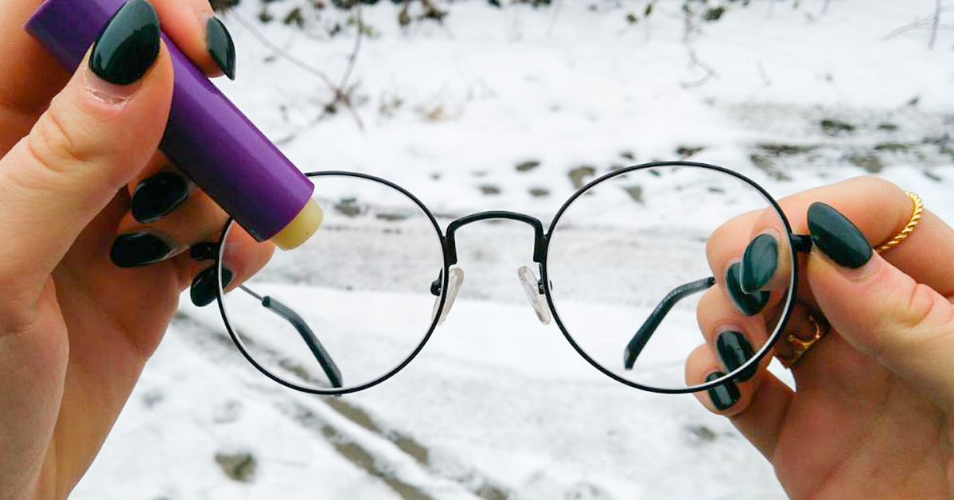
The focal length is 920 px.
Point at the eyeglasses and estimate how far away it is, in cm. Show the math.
Location: (569, 277)
Endpoints: (220, 301), (807, 244)
Size in pixels = √((807 - 220)² + (301 - 244)²) = 590 px
Real size ≈ 14.9 cm
Depth = focal length · real size / size in pixels = 920 · 14.9 / 590 = 23.2 cm
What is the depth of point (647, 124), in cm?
27.3
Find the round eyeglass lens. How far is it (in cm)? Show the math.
Location: (669, 273)
Endpoints: (547, 275), (791, 271)
Size in pixels = √((791 - 547)² + (275 - 271)²) = 244 px
Real size ≈ 6.1 cm
Depth = focal length · real size / size in pixels = 920 · 6.1 / 244 = 23.0 cm
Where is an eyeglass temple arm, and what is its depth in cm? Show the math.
Location: (679, 296)
Endpoints: (623, 355), (808, 235)
Size in pixels = √((808 - 623)² + (355 - 235)²) = 221 px
Real size ≈ 5.2 cm
Depth = focal length · real size / size in pixels = 920 · 5.2 / 221 = 21.6 cm
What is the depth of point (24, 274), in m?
0.134
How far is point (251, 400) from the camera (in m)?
0.215
